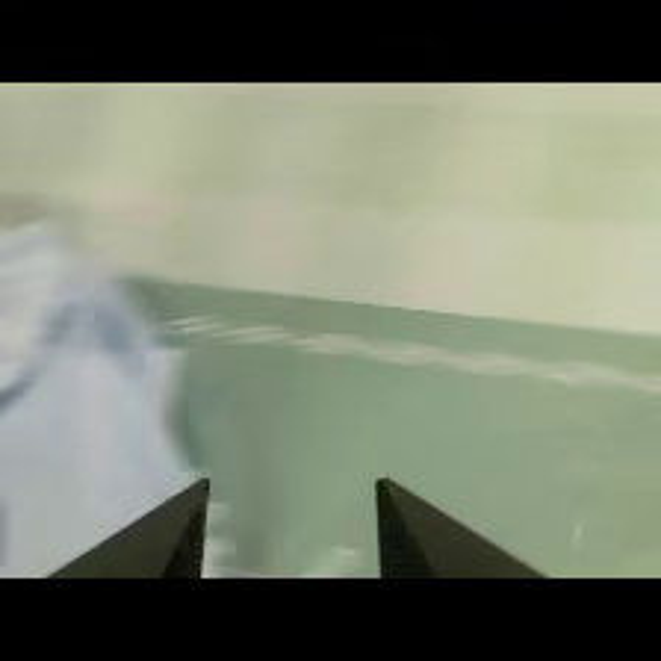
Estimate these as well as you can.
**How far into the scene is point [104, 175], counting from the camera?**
327 mm.

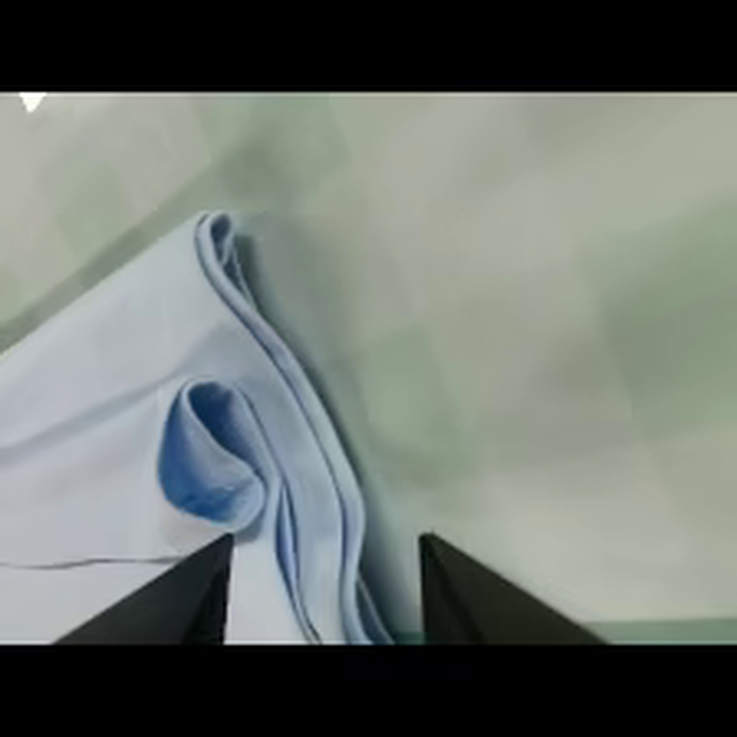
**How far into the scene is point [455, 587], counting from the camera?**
162 mm.

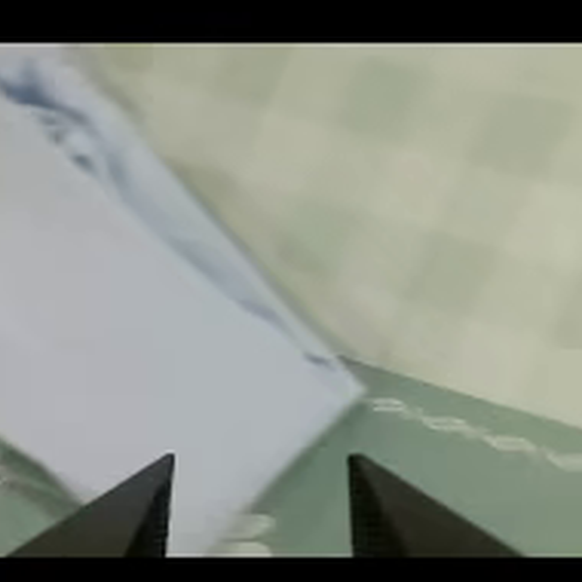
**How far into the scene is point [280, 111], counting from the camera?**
412 mm.

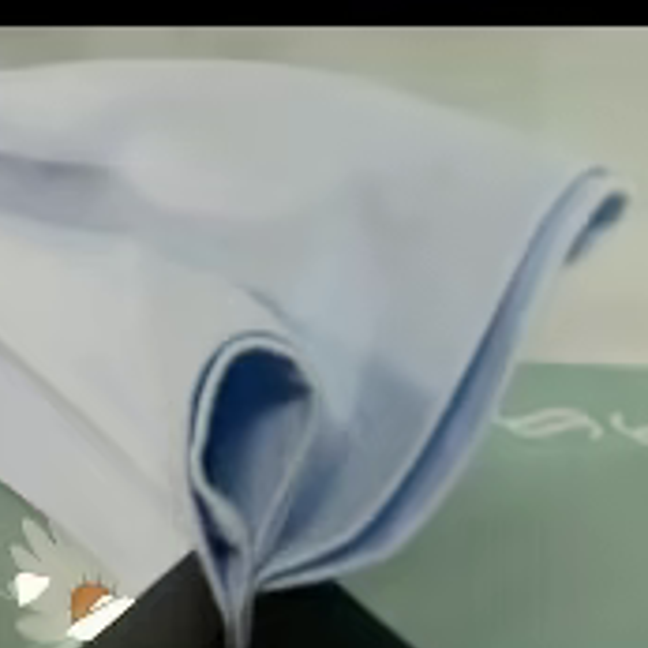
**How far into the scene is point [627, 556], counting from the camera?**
261 mm.

